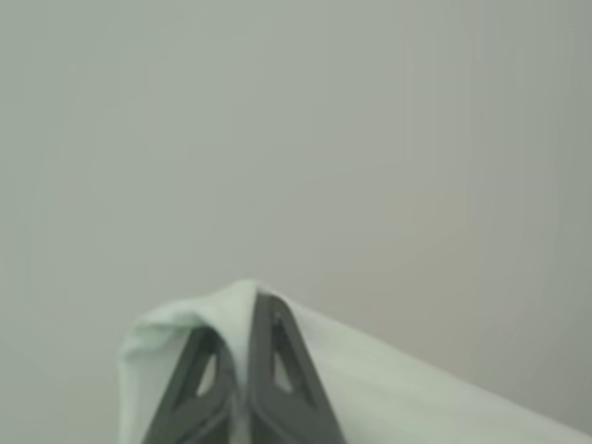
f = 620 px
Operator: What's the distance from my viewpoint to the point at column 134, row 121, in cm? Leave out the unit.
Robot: 37.8
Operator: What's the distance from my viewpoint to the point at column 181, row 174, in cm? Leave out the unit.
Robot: 39.1
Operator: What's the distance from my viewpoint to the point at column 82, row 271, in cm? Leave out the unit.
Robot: 36.5
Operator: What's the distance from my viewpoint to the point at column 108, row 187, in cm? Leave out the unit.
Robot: 37.2
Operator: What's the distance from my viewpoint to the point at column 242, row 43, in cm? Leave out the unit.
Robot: 40.3
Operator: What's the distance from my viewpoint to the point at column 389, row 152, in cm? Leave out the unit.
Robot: 45.4
